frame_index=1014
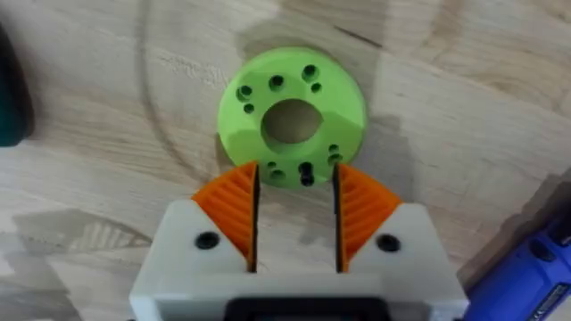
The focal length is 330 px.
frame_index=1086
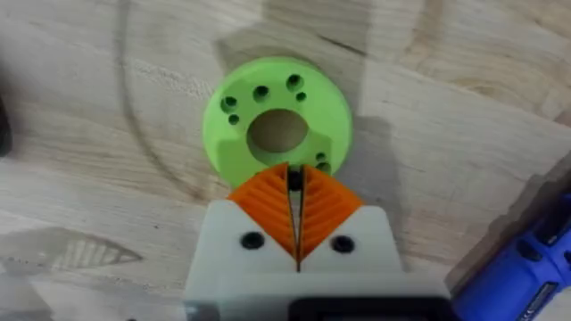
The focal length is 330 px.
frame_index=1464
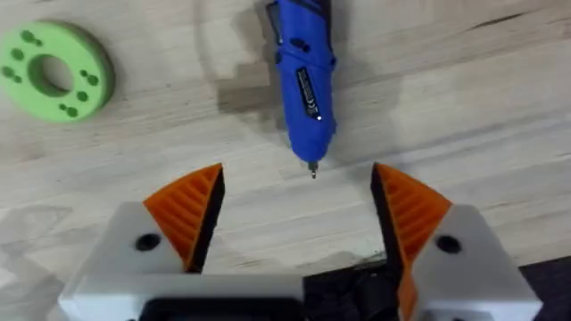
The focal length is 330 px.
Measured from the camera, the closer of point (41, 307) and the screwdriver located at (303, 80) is the screwdriver located at (303, 80).
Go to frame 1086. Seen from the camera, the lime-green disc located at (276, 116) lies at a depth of 20.3 cm.
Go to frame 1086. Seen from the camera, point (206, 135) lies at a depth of 18.9 cm.
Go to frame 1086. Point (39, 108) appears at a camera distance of 19.6 cm.
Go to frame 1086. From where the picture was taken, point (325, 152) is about 19.7 cm away.
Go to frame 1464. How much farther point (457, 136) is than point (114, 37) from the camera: 7.0 cm.
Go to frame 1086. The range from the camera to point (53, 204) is 22.9 cm.
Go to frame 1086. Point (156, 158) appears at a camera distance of 21.5 cm.
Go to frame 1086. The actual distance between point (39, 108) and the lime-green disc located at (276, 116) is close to 14.2 cm.
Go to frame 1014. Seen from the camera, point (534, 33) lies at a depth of 18.8 cm.
